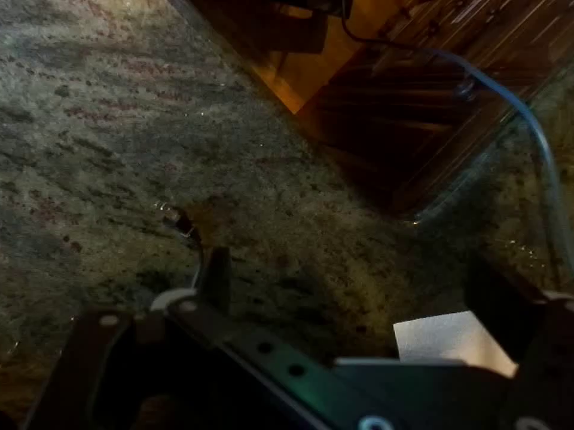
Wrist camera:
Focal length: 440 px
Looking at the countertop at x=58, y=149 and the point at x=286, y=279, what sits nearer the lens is the countertop at x=58, y=149.
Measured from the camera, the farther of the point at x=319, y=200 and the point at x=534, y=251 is the point at x=534, y=251.
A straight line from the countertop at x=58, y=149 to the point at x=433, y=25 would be 32.3 inches long.
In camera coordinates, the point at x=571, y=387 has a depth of 3.3 inches.
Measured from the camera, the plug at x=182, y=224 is 15.6 inches away.
